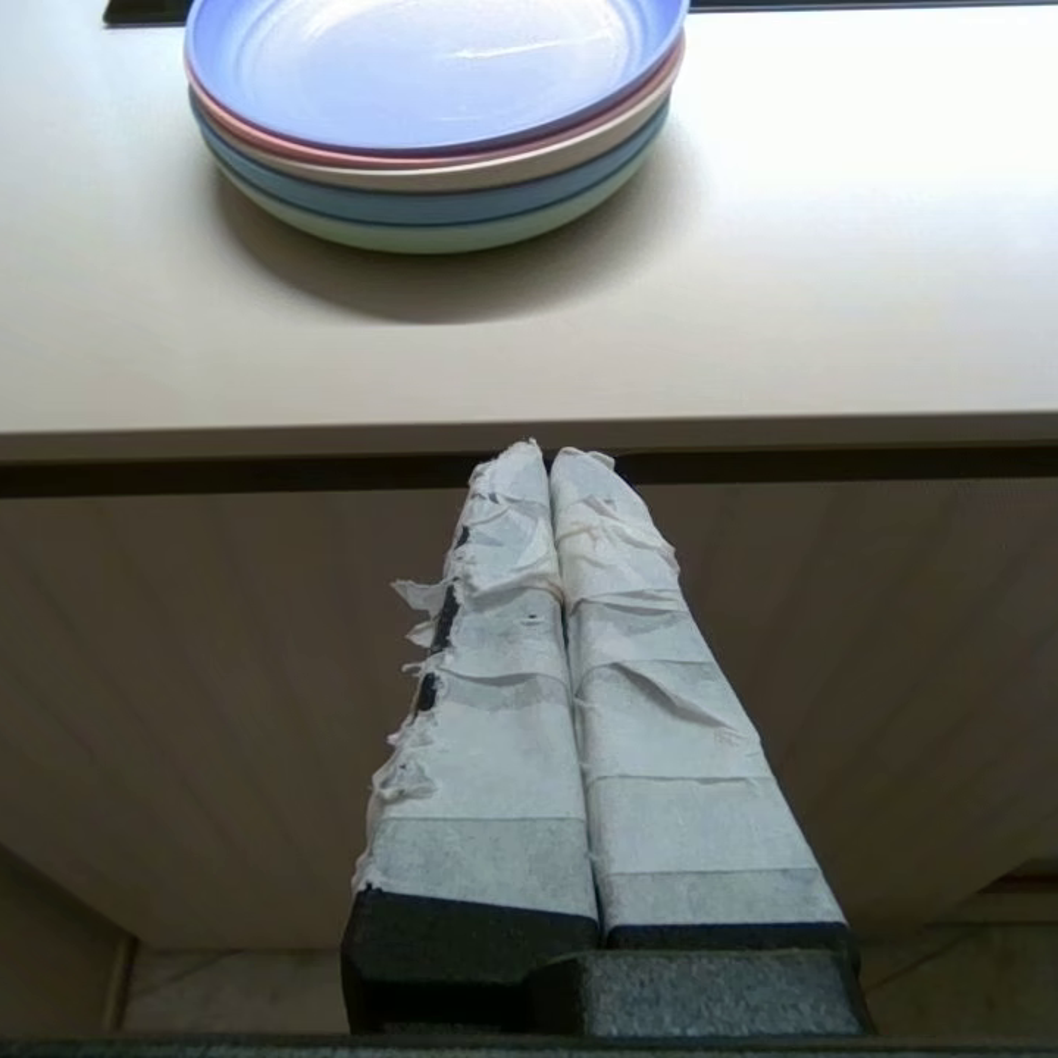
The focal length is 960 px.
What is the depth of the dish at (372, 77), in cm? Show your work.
Actual size ≈ 15.9 cm
Endpoints: (193, 77), (647, 77)
Size in pixels = 647 - 193 = 454 px
Depth = focal length × actual size / size in pixels = 960 × 15.9 / 454 = 33.6 cm
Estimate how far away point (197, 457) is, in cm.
33.8
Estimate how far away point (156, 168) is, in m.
0.382
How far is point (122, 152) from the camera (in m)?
0.388
